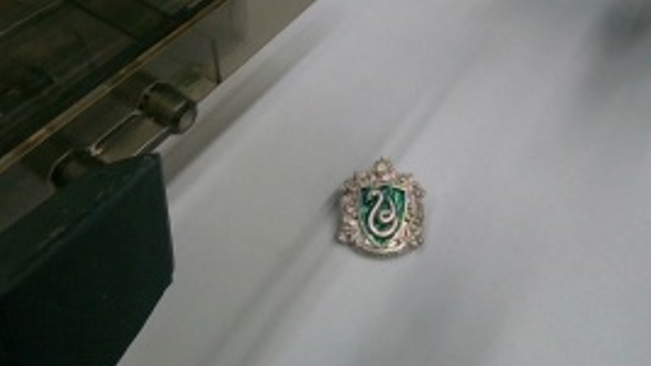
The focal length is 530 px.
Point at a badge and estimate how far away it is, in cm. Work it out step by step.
Position in the image: (384, 206)
Edge pixels: (380, 159), (380, 254)
Span in the image = 254 - 159 = 95 px
True span ≈ 3.8 cm
Depth = focal length × true span / span in the image = 530 × 3.8 / 95 = 21.2 cm
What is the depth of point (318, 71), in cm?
26.6
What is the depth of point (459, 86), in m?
0.271
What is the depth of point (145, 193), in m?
0.079
